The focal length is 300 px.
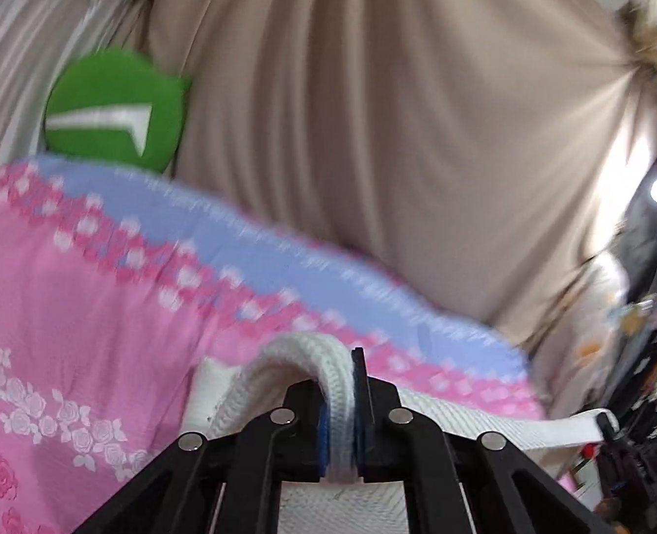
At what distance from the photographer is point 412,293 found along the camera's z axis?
2.393 feet

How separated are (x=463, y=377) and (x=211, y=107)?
2.472ft

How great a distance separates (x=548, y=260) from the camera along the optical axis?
66.7 centimetres

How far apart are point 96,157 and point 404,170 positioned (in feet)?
2.00

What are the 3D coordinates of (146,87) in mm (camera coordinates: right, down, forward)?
(-354, -351, 432)

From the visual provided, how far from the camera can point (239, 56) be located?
0.47m

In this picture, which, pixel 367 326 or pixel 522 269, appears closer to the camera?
pixel 367 326

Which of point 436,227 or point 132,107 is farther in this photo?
point 436,227

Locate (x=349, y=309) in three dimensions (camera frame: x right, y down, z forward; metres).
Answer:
(0.037, 0.075, 0.528)

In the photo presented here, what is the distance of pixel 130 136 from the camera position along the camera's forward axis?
450mm

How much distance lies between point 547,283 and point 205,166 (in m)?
0.93

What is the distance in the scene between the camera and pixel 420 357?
536mm

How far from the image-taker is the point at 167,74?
0.47 metres

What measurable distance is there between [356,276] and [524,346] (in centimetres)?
63.6

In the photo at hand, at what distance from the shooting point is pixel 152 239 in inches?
14.89

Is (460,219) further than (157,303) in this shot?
Yes

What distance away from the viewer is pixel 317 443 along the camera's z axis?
7.1 centimetres

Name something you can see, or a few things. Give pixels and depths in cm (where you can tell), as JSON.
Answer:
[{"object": "green cushion", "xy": [114, 108], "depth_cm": 40.4}, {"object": "pink floral bedsheet", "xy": [73, 314]}, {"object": "white knit sweater", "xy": [342, 402], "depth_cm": 8.6}]
